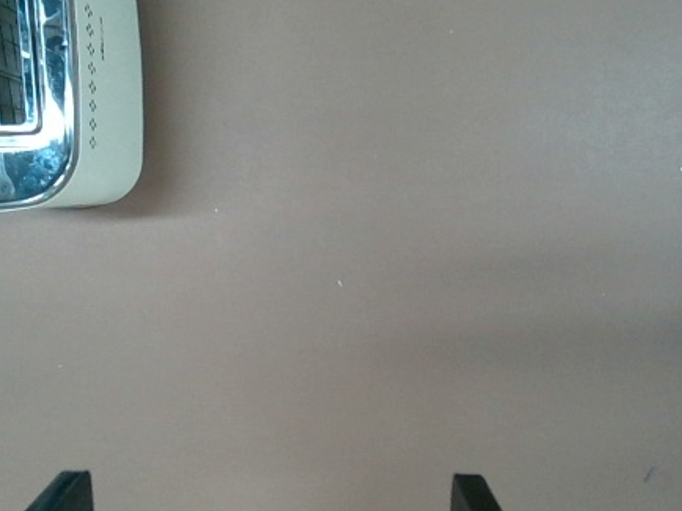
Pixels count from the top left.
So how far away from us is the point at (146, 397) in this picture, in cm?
Approximately 60.4 centimeters.
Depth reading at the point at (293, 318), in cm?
Approximately 60.1 centimeters.
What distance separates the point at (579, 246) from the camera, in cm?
Approximately 60.2 centimeters.
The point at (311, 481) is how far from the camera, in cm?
Approximately 61.7 centimeters.
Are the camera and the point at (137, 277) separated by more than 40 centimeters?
Yes.
